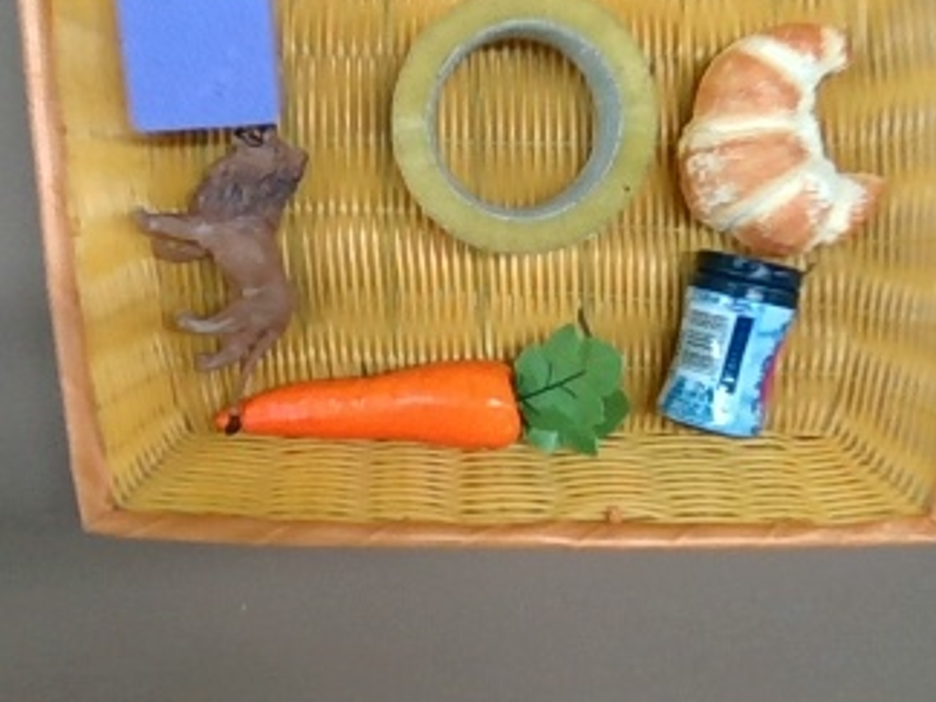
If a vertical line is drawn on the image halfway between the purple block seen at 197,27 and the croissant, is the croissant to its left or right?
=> Right.
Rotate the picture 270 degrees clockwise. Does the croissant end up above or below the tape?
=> Above.
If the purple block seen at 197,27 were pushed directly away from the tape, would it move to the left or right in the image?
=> Left.
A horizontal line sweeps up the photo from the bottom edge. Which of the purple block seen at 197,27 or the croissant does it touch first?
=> The croissant.
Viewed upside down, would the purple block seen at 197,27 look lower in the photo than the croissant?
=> Yes.
